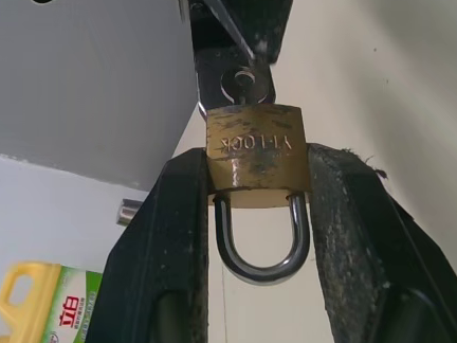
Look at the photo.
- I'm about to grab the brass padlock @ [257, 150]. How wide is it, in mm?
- ~22 millimeters
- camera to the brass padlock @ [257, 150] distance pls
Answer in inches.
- ~3.6 inches
